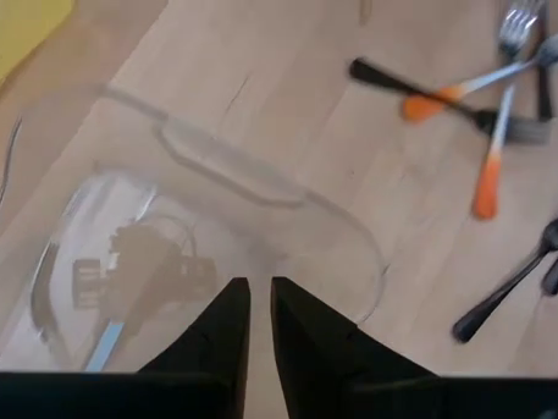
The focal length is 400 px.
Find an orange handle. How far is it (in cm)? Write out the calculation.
Pixel: (484, 208)
Endpoints: (485, 219), (488, 156)
Size in the image = sqrt((488 - 485)^2 + (219 - 156)^2) = 63 px
Actual size: about 5.2 cm
Depth = focal length * actual size / size in the image = 400 * 5.2 / 63 = 33.0 cm
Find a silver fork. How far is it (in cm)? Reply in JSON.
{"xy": [519, 20], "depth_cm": 32.9}
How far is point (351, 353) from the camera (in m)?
0.06
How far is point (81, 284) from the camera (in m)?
0.25
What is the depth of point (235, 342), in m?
0.07
